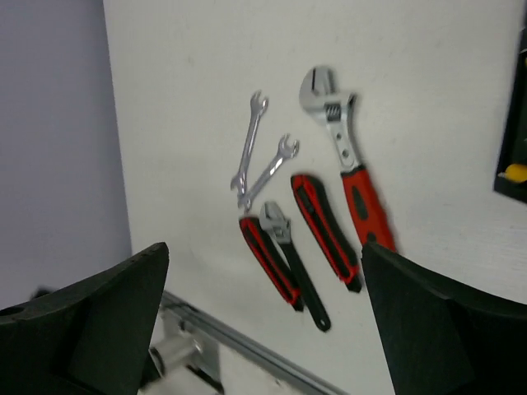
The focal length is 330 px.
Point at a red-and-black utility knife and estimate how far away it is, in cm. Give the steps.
Location: (308, 188)
Edge pixels: (300, 173), (356, 292)
Size in pixels = sqrt((356 - 300)**2 + (292 - 173)**2) = 132 px
Real size ~ 15.5 cm
Distance = focal length * real size / size in pixels = 330 * 15.5 / 132 = 38.8 cm
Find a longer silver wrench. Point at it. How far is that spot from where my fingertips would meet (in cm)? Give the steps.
Where the fingertips would meet: pixel (263, 250), depth ~ 14.9 cm
Longer silver wrench: pixel (258, 107), depth ~ 44.3 cm
Forward = object depth - fingertip depth = 44.3 - 14.9 = 29.4 cm
Right of the fingertips ~ -1.0 cm
Down from the fingertips ~ -15.0 cm
Straight-line distance = sqrt(forward**2 + right**2 + down**2) = sqrt(29.4**2 + (-1.0)**2 + (-15.0)**2) = 33.0 cm
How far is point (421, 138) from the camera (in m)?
0.31
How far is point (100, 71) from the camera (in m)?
0.73
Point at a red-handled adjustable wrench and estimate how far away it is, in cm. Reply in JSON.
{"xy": [330, 107], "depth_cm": 35.8}
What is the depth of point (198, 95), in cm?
53.1
